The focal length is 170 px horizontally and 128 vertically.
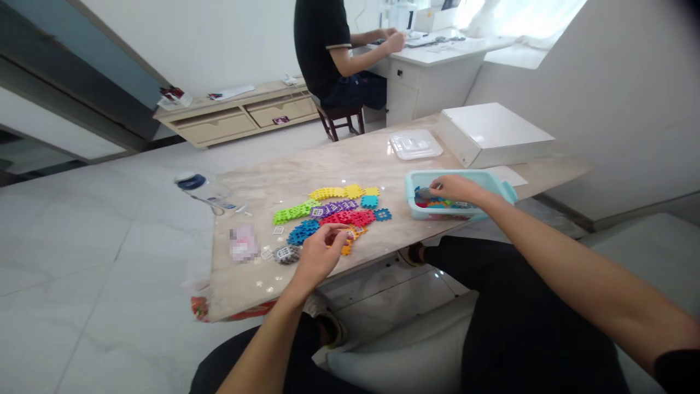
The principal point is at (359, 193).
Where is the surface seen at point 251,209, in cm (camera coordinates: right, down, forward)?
(-39.5, 7.8, 63.5)

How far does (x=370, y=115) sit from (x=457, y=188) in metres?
1.811

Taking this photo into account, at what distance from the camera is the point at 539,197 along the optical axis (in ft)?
3.475

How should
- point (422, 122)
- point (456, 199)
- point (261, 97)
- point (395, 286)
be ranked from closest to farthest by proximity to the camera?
point (456, 199) < point (395, 286) < point (422, 122) < point (261, 97)

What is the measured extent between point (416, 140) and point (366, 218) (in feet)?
1.815

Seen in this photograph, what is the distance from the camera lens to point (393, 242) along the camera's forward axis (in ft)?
1.659

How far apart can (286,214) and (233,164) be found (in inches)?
59.13

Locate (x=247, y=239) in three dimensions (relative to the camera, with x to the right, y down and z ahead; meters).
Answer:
(-0.353, 0.194, 0.549)

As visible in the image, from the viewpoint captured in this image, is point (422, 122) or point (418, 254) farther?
point (422, 122)

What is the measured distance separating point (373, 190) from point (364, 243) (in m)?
0.241

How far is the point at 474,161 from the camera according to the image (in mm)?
608

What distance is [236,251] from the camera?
549mm

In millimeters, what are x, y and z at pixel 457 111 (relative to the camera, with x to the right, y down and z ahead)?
(395, -436, 691)

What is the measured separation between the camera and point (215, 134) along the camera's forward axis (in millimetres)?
1593

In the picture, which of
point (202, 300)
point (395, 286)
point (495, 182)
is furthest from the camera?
point (395, 286)

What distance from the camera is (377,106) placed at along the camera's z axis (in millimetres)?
1175

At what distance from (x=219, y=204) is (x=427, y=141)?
0.877 meters

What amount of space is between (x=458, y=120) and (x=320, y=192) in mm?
642

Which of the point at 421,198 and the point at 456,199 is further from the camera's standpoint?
the point at 421,198

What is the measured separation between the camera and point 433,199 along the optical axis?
0.551 meters

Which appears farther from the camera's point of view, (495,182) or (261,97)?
(261,97)

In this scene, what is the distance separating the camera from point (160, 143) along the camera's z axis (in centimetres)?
202.0

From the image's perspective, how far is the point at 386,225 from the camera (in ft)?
1.770
